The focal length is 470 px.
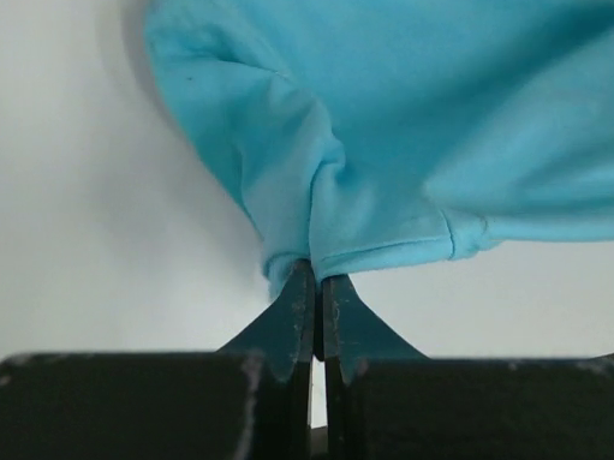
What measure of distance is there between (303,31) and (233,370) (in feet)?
0.712

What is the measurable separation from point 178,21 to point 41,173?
0.097 meters

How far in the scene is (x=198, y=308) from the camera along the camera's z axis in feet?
0.823

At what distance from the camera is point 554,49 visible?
0.782ft

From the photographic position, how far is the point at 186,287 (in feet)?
0.812

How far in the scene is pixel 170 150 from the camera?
23.3cm

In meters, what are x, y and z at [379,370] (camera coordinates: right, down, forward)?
(0.005, 0.010, 0.034)

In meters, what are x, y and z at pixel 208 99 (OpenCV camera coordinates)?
(-0.044, -0.058, 0.208)

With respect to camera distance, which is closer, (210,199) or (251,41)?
(251,41)

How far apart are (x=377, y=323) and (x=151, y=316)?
18.0cm

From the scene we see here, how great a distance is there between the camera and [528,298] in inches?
11.53

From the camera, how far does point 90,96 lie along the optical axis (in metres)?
0.221

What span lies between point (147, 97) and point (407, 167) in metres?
0.130

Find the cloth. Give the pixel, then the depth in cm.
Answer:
(417,105), 23.6 cm

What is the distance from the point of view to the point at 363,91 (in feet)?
0.768

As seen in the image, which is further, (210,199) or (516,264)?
(516,264)

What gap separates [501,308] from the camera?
0.952ft

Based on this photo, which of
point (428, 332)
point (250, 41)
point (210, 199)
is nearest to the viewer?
point (250, 41)
